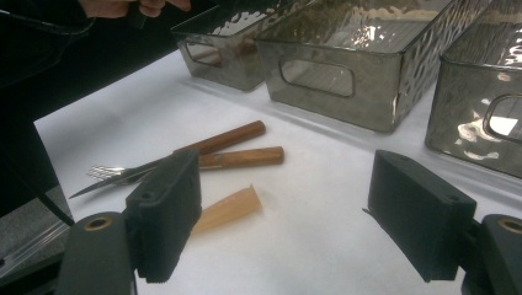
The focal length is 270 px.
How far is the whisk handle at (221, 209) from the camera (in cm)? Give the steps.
Real size ~ 1.7 cm
Endpoints: (218, 202), (228, 222)
Size in the image = sqrt((228 - 218)**2 + (222 - 202)**2) = 22 px
Distance = focal length * real size / size in the image = 270 * 1.7 / 22 = 20.9 cm
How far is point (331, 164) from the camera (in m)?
0.228
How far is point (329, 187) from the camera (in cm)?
21.1
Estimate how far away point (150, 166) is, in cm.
27.1
